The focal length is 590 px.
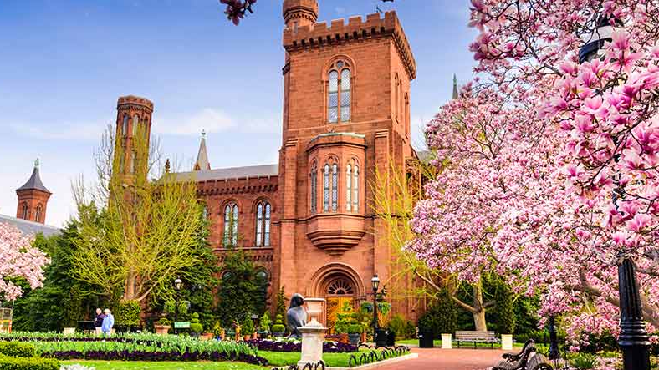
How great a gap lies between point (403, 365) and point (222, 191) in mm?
25935

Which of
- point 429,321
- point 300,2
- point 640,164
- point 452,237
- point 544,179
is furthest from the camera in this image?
point 300,2

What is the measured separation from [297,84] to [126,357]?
22.1m

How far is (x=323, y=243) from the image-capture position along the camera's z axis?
3126 centimetres

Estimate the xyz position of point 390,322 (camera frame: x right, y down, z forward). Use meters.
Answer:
(2.98, 6.80, 29.32)

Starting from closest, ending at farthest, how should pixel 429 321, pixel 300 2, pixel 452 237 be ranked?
pixel 452 237, pixel 429 321, pixel 300 2

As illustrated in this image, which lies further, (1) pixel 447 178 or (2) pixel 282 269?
(2) pixel 282 269

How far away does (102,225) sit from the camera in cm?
3287

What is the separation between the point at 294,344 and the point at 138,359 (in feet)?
16.2

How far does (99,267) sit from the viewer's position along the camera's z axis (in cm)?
3101

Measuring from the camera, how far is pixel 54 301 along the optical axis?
110 feet

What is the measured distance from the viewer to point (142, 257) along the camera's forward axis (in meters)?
30.6

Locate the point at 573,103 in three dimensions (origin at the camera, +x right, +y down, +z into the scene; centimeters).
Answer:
(114, -38, 281)

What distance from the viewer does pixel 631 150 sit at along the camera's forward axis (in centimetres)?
261

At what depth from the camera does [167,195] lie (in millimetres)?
32455

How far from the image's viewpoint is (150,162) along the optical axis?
33.9 m

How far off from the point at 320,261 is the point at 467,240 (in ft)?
63.2

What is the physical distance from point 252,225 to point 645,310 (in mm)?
30539

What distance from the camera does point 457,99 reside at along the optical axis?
51.6 ft

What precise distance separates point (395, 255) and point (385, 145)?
19.4ft

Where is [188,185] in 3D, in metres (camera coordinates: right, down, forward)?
(-8.35, 0.00, 34.82)

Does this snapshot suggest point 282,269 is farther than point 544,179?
Yes

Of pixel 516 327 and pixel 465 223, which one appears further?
pixel 516 327
